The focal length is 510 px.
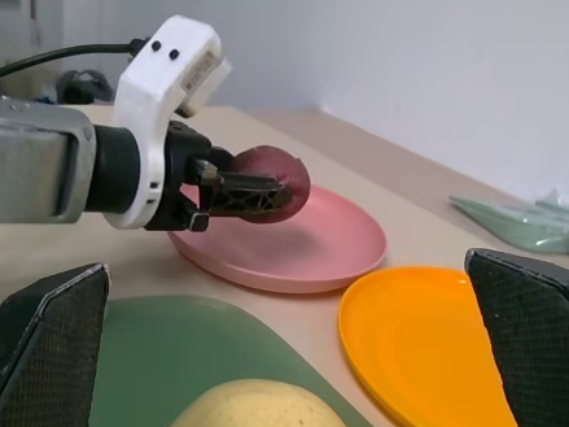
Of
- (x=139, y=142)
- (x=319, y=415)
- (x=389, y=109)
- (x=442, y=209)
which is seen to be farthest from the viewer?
(x=389, y=109)

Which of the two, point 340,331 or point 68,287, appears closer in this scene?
point 68,287

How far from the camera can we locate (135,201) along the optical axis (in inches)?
10.65

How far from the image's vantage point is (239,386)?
0.183m

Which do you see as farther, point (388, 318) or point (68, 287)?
point (388, 318)

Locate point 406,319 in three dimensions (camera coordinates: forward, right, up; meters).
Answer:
(0.363, 0.085, -0.075)

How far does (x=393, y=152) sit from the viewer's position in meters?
0.796

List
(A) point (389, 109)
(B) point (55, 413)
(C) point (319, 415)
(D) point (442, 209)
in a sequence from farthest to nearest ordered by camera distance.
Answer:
(A) point (389, 109)
(D) point (442, 209)
(C) point (319, 415)
(B) point (55, 413)

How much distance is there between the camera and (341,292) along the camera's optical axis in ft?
1.268

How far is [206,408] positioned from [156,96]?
0.158 meters

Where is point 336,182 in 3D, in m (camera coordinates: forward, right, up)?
(0.614, 0.060, 0.036)

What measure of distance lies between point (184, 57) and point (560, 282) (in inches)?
8.86

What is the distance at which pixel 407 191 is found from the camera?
2.097ft

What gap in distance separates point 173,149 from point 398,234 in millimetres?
298

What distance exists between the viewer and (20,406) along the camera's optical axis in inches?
2.29

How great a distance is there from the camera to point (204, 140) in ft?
0.979

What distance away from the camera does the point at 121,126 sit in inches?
10.99

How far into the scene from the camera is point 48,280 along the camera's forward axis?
0.077 metres

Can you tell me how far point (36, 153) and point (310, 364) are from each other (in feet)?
0.630

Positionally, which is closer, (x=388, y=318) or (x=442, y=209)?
(x=388, y=318)

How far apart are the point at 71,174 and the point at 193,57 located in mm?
85

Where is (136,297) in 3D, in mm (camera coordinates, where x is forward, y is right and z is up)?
(320, -95, -54)

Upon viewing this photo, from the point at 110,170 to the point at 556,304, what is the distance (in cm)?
22.5
